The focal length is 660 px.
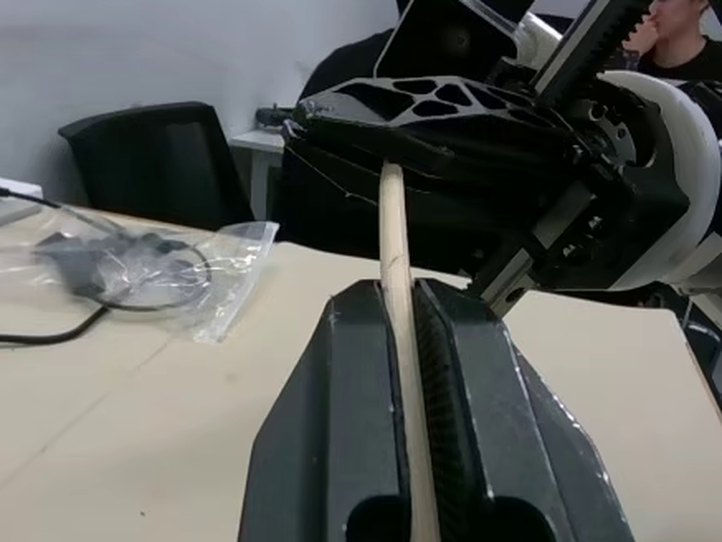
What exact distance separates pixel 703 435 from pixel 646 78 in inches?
14.63

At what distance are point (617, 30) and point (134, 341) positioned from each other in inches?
16.89

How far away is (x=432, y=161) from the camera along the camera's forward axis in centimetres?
14.4

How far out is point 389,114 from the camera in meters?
0.145

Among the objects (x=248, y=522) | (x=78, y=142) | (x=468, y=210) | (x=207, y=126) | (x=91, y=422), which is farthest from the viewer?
(x=207, y=126)

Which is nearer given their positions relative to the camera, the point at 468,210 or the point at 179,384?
the point at 468,210

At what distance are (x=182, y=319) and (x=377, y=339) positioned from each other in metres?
0.490

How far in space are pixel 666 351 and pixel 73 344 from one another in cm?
51.2

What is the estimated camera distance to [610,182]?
0.171 m

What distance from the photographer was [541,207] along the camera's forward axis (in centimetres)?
18.3

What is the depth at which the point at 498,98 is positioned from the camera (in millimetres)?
172

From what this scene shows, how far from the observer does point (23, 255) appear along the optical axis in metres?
0.620

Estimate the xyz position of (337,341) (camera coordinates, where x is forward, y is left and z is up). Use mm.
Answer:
(75, 3, -8)

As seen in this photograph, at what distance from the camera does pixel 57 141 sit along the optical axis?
960mm

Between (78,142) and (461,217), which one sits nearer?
(461,217)

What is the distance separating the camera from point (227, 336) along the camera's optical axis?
0.530 metres

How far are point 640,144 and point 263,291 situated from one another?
472mm

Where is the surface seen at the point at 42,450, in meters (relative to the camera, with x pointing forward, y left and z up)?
(0.376, 0.188, -0.105)

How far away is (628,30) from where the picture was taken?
17.7cm

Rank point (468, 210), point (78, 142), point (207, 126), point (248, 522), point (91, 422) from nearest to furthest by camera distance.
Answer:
point (248, 522) < point (468, 210) < point (91, 422) < point (78, 142) < point (207, 126)

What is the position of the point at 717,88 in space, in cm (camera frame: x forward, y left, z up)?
(21.3, -11.7, 6.0)

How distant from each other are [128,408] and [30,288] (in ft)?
0.689
